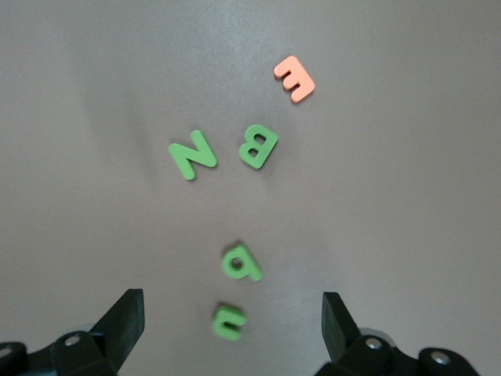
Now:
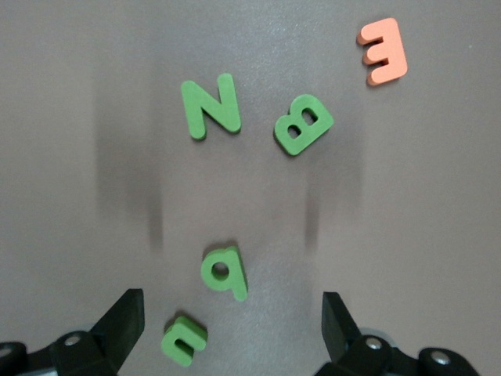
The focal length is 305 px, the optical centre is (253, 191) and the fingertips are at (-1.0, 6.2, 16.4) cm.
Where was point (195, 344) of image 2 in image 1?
[237, 321]
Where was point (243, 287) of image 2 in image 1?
[257, 270]
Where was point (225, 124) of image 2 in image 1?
[206, 164]
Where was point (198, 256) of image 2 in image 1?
[218, 259]
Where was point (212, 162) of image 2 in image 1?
[206, 191]
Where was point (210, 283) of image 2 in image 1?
[232, 274]
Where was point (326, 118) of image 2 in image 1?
[272, 136]
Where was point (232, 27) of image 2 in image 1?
[189, 98]
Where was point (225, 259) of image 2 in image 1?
[238, 255]
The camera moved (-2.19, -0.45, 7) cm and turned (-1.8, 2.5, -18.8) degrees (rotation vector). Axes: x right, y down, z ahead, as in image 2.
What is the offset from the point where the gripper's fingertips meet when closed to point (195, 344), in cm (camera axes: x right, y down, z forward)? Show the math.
In image 1: (237, 321)
Lens distortion: small
With the camera's turn undone = (237, 321) rotated by (1.8, -2.5, 18.8) degrees = (185, 297)
Disparity in y = 297 − 344 = -47 px
Pixels from centre = 297 − 191 = 106 px
Depth = (focal length × move down − pixels from centre × move ahead) / disparity = (305 × (-0.45) − 106 × 7) / (-47) = (-137.25 − 742) / (-47) = -879.25 / (-47) = 18.7 cm
Right of the camera = (x − centre x) × depth / focal length = (195 − 253) × 18.7 / 305 = -3.6 cm
Down from the camera = (y − centre y) × depth / focal length = (344 − 191) × 18.7 / 305 = 9.4 cm
Offset = (right, down, depth) − fingertips = (-3.6, 9.4, 18.7) − (-1.0, 6.2, 16.4) = (-2.6, 3.2, 2.3) cm
Between the fingers? no
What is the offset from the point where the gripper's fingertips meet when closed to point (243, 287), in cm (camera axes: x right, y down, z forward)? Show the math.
In image 1: (257, 270)
Lens distortion: small
With the camera's turn undone = (257, 270) rotated by (1.8, -2.5, 18.8) degrees = (220, 255)
Disparity in y = 255 − 287 = -32 px
Pixels from centre = 255 − 191 = 64 px
Depth = (focal length × move down − pixels from centre × move ahead) / disparity = (305 × (-0.45) − 64 × 7) / (-32) = (-137.25 − 448) / (-32) = -585.25 / (-32) = 18.3 cm
Right of the camera = (x − centre x) × depth / focal length = (243 − 253) × 18.3 / 305 = -0.6 cm
Down from the camera = (y − centre y) × depth / focal length = (287 − 191) × 18.3 / 305 = 5.8 cm
Offset = (right, down, depth) − fingertips = (-0.6, 5.8, 18.3) − (-1.0, 6.2, 16.4) = (0.4, -0.4, 1.9) cm
Between the fingers? no
